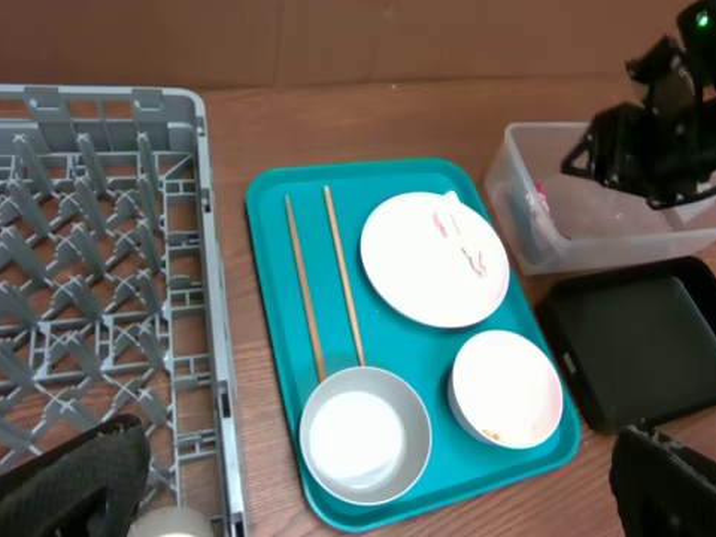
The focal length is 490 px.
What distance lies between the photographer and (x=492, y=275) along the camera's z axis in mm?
584

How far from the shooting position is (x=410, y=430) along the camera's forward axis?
46.3 centimetres

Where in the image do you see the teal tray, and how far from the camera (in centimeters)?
(269, 255), 55.2 centimeters

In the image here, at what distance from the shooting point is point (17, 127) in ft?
1.665

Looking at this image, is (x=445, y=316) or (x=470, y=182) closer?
(x=445, y=316)

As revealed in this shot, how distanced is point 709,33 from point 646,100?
9.3 centimetres

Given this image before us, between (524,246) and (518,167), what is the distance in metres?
0.098

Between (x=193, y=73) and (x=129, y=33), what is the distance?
8.8cm

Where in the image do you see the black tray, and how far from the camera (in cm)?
(657,343), 60.2 cm

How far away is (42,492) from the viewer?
0.226ft

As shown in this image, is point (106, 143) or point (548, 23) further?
point (548, 23)

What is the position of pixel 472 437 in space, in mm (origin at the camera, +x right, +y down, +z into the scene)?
(118, 175, 494)

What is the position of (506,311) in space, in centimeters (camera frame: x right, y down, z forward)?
(18.0, 5.2, 57.9)

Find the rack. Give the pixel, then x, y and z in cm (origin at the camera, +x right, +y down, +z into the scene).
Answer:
[38, 269], at (-29.9, 0.1, 46.6)

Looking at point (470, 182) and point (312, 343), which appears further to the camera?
point (470, 182)

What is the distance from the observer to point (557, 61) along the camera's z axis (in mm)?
820

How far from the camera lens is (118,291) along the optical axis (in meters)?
0.473

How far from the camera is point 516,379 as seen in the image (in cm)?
51.9

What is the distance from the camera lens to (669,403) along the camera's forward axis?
22.09 inches

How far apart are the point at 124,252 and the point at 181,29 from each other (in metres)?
0.277
